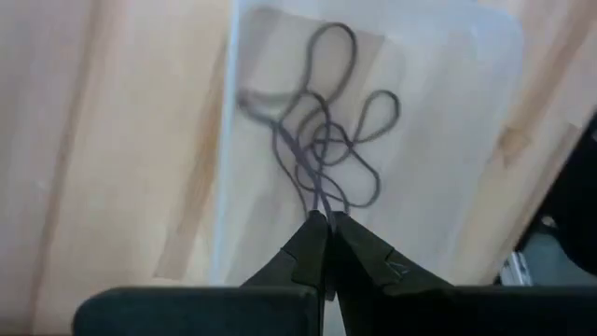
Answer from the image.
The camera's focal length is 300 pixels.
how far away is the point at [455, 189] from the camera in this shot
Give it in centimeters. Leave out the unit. 24.4
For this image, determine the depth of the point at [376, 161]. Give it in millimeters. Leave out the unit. 206
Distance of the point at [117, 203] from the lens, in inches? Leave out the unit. 6.3
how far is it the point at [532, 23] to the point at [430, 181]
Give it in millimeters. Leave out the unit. 131
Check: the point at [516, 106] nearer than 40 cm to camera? Yes.
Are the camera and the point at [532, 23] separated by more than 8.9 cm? Yes.
